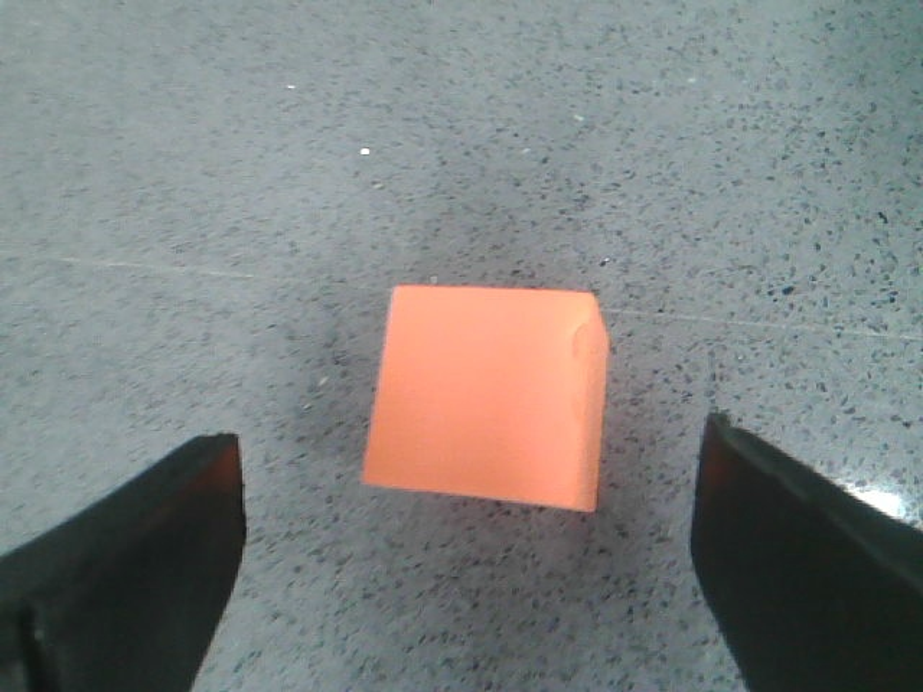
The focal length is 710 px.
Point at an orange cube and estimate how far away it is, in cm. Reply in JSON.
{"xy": [488, 411], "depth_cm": 19.9}
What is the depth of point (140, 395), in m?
0.298
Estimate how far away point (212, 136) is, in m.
0.327
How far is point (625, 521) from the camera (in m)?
0.238
